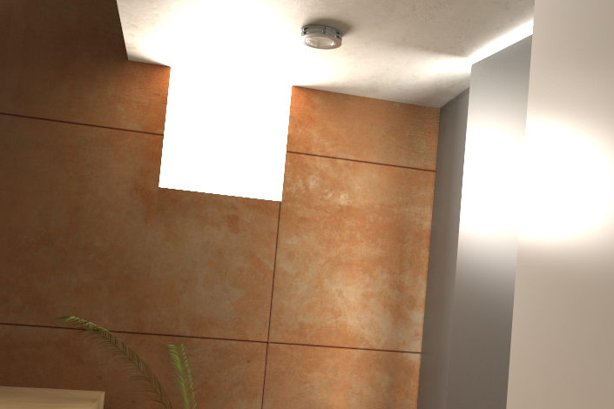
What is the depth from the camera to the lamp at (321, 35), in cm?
317.9
